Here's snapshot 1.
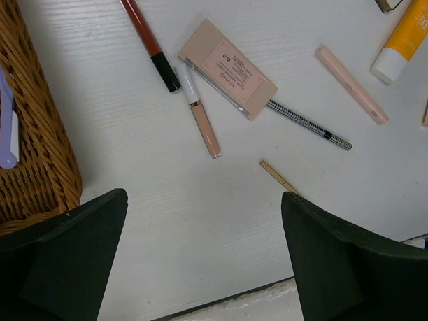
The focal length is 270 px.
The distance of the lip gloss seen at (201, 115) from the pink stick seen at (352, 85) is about 18.3 centimeters.
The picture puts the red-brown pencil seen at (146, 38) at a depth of 25.5 centimeters.
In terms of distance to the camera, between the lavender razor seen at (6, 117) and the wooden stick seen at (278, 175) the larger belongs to the wooden stick.
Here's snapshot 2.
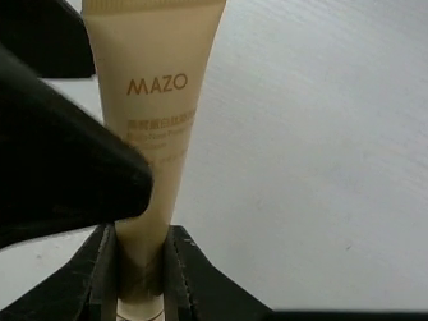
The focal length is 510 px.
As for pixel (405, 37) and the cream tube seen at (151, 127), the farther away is pixel (405, 37).
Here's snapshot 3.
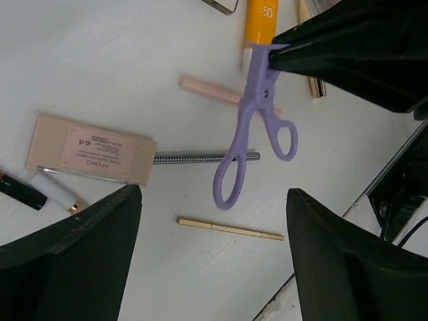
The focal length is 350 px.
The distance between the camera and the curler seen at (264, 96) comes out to 19.6 centimeters.
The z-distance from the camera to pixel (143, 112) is 33.1 centimeters.
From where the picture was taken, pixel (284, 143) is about 42.3 centimeters away.
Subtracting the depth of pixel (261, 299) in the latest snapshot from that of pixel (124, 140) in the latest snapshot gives -12.5 centimeters.
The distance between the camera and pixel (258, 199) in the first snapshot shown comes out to 33.7 centimeters.
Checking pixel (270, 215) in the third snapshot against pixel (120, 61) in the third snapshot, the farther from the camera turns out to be pixel (270, 215) in the third snapshot.
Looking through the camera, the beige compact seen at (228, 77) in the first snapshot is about 28.1 centimeters away.
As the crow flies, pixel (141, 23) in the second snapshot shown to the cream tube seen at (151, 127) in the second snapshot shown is 2.3 centimeters.
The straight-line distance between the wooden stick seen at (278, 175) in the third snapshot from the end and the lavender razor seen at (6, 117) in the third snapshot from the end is 28.1 centimeters.
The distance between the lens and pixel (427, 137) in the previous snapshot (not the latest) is 27.8 centimeters.
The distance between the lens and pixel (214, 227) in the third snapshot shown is 38.6 centimeters.
